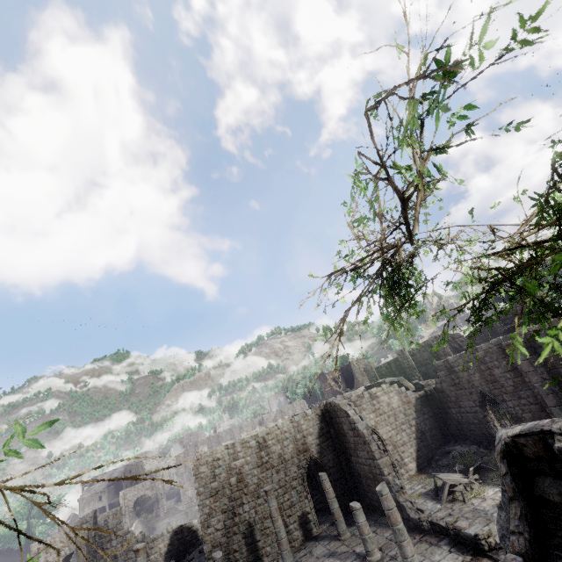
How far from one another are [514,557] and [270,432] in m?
19.3

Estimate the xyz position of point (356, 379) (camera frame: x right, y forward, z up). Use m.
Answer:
(11.48, 42.47, -14.93)

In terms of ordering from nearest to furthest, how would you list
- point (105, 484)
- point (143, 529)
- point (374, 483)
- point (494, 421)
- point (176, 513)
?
1. point (374, 483)
2. point (494, 421)
3. point (143, 529)
4. point (176, 513)
5. point (105, 484)

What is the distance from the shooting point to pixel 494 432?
64.8ft

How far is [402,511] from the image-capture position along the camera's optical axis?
15297 mm

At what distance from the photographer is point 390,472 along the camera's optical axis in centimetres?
1627

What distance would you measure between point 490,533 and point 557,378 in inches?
603

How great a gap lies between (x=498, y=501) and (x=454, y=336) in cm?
1940

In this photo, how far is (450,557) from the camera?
11555mm

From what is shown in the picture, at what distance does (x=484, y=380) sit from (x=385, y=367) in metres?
16.6

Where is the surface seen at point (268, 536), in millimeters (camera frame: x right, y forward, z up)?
(-804, 17750, -16169)

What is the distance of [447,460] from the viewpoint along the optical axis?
20656mm

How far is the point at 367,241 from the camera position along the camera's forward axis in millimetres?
2779

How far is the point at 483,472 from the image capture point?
57.4 ft

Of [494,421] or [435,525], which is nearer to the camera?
[435,525]

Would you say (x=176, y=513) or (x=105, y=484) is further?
(x=105, y=484)

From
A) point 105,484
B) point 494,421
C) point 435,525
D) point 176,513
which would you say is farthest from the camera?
point 105,484

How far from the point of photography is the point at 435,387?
2389 cm

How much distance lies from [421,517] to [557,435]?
1457cm

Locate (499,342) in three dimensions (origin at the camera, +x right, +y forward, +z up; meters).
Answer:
(14.12, 18.19, -4.01)

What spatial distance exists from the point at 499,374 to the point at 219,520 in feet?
66.3

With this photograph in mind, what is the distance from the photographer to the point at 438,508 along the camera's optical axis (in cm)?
1567

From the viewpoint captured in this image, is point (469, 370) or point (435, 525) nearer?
point (435, 525)
